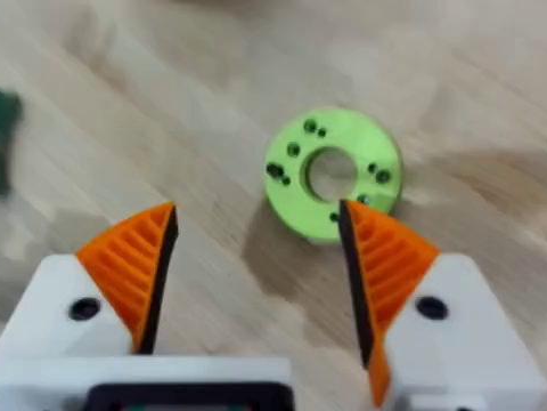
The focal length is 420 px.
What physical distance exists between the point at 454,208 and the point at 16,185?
1.222 ft

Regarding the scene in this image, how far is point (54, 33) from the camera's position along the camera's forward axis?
37.0 cm

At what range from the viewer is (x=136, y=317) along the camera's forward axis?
5.21 inches

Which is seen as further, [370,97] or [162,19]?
[162,19]

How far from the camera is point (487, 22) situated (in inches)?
10.71

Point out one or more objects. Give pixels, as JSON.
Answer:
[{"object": "lime-green ring", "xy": [333, 171]}]

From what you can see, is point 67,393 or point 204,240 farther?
point 204,240

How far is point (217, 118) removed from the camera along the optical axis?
0.323m

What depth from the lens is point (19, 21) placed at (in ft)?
1.256

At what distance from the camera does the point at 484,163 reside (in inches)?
10.73

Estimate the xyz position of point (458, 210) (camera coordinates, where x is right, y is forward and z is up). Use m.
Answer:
(0.119, 0.277, -0.003)

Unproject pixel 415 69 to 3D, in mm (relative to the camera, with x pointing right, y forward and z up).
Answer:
(94, 284, 91)

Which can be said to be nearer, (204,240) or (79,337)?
(79,337)

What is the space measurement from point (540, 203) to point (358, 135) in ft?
0.382

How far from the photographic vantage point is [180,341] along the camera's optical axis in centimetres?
32.9

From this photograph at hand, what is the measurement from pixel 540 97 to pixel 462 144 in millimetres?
51

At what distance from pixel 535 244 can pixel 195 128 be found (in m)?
0.245

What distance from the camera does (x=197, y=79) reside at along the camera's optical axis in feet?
1.076
